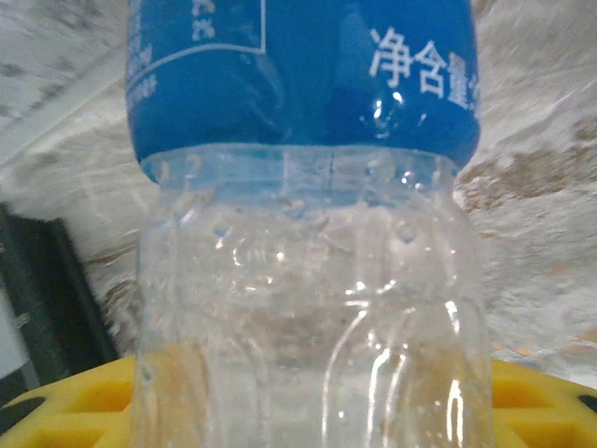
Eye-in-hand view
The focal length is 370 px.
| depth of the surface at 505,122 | 21 cm |
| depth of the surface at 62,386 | 7 cm |
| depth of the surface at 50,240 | 21 cm |
